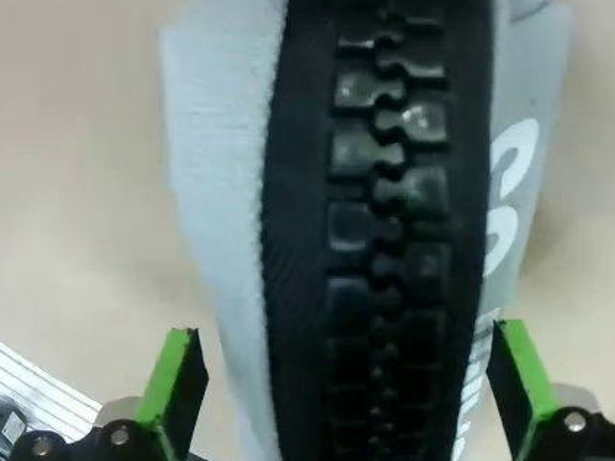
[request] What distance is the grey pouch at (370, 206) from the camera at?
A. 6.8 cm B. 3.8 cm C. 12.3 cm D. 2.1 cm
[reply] A.
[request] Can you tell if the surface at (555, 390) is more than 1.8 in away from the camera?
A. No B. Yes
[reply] B.
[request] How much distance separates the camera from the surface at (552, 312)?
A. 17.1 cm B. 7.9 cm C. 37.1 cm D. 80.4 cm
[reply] A.
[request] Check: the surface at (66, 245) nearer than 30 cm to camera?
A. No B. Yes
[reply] B.
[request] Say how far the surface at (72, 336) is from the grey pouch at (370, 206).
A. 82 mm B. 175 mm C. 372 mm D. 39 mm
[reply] B.
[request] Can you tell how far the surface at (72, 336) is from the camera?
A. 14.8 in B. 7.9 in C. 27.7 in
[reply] B.
